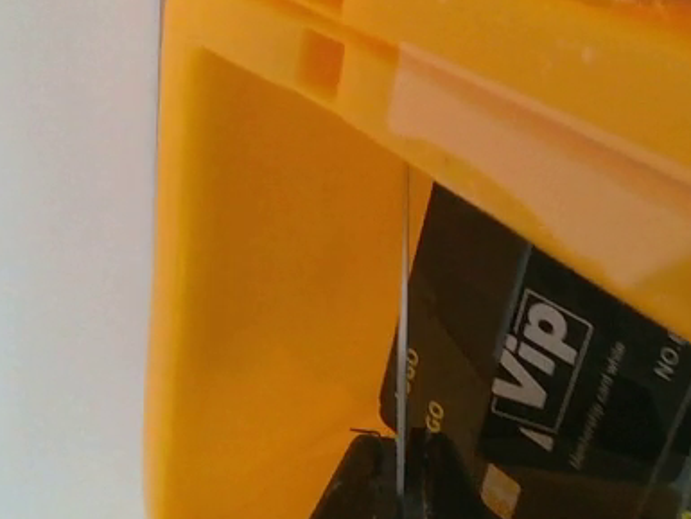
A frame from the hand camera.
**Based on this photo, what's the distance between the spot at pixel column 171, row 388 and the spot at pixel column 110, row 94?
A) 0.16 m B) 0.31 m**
A

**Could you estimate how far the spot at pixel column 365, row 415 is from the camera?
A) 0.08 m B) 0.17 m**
B

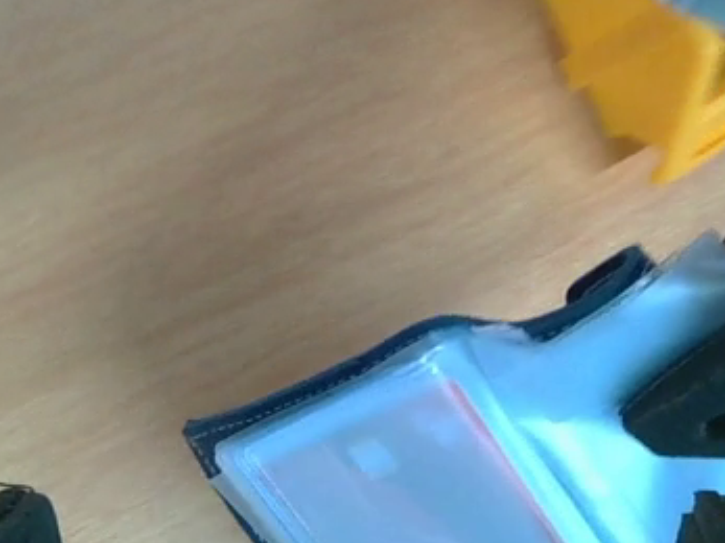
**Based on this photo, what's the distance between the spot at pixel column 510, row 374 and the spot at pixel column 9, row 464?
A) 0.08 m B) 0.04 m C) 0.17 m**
C

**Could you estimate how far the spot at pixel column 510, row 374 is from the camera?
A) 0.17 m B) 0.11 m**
A

